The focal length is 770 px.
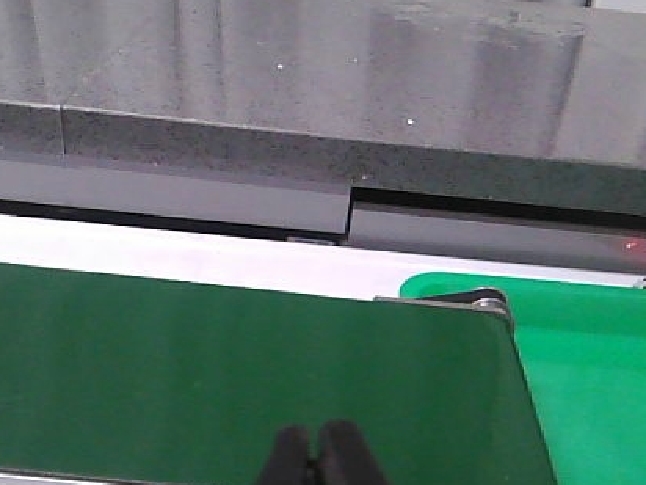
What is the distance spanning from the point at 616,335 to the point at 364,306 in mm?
219

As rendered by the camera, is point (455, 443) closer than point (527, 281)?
Yes

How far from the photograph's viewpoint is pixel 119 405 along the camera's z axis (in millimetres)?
341

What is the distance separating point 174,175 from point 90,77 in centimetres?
11.7

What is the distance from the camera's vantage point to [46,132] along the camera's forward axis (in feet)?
1.928

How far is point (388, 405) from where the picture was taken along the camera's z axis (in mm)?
359

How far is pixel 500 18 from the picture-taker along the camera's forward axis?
101.9 cm

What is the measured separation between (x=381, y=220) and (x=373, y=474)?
0.542m

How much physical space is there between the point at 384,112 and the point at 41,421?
40.9 cm

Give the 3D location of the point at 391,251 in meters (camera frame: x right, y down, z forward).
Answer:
(0.057, 0.008, 0.644)

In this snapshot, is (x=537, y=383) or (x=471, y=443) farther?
(x=537, y=383)

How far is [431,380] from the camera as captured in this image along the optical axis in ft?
1.242

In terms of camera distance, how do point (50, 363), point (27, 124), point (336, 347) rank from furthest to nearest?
point (27, 124) > point (336, 347) > point (50, 363)

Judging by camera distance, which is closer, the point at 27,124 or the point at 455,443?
the point at 455,443

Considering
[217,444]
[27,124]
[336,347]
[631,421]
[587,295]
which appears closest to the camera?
[217,444]

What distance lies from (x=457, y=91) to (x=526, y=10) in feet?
1.455

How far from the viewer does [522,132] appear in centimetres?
63.6

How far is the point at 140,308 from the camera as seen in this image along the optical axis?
407 mm

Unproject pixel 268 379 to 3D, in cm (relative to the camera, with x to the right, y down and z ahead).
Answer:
(-2.6, 6.6, 36.8)

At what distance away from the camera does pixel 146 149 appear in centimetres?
59.3

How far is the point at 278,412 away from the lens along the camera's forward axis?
1.142 ft

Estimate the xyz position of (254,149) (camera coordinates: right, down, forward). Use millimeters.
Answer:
(-52, -70, 592)

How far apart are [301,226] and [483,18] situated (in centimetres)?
51.3
